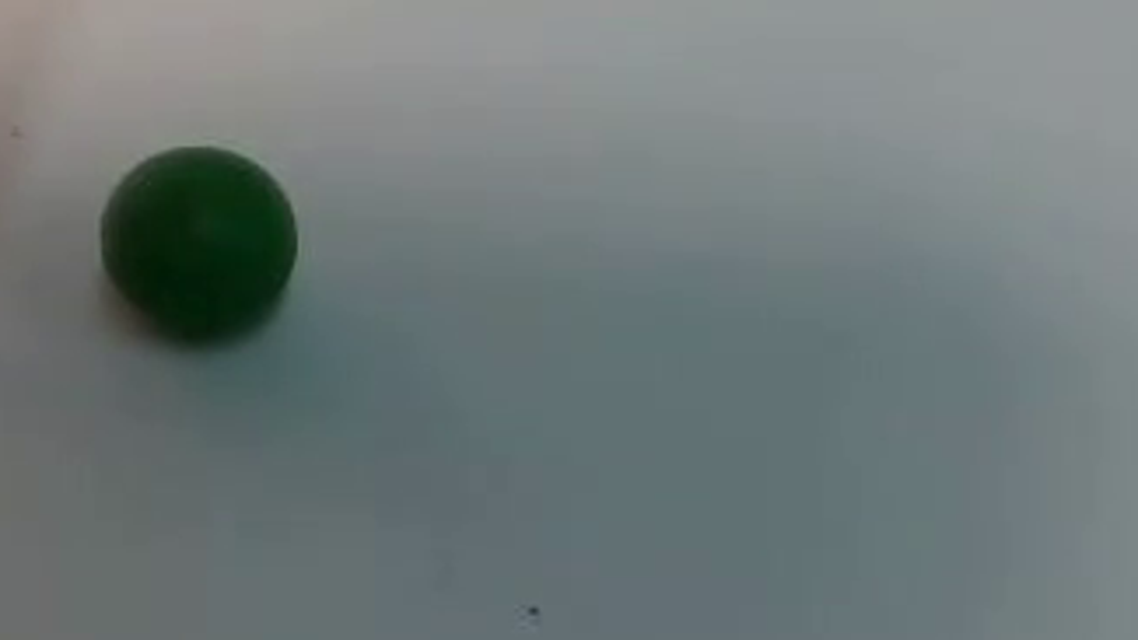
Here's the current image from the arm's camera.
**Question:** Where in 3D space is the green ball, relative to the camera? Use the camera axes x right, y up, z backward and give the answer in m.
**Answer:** -0.089, 0.029, -0.479

